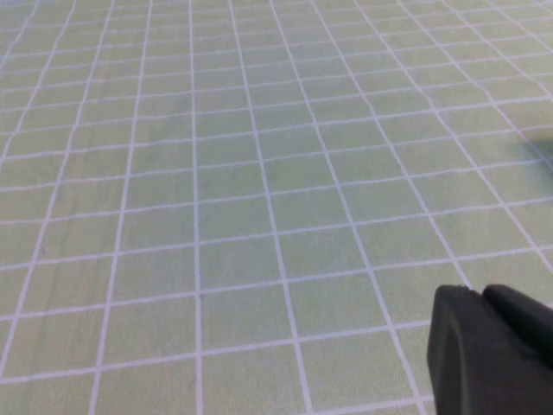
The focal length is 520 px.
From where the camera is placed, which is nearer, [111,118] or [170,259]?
[170,259]

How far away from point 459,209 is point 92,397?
9.61 inches

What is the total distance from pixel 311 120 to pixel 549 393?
15.24 inches

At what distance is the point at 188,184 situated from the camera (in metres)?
0.38

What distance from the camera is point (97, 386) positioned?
0.26 m

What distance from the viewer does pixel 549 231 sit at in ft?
1.05

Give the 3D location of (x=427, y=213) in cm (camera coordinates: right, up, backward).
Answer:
(10.0, 0.1, -34.2)

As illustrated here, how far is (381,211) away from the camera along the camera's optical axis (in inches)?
13.64

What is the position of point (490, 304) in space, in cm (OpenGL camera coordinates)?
(4.2, -1.7, -10.1)

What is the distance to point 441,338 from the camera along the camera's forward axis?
0.335 ft

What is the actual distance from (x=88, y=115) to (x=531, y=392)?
0.46m

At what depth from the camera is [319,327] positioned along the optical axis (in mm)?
276

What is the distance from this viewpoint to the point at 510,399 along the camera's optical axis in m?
0.07

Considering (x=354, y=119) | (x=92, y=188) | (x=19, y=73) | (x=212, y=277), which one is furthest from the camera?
(x=19, y=73)

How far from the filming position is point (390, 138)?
1.356ft

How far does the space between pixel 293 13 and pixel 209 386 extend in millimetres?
514

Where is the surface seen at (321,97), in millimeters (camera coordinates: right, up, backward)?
(44, 107, -475)

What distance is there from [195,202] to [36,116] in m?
0.21

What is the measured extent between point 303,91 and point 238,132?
9.0cm

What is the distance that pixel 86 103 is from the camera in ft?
1.61

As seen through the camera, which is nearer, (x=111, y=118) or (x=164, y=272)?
(x=164, y=272)

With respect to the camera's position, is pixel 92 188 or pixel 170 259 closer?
pixel 170 259

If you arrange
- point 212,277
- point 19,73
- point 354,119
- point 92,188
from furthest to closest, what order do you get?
point 19,73
point 354,119
point 92,188
point 212,277
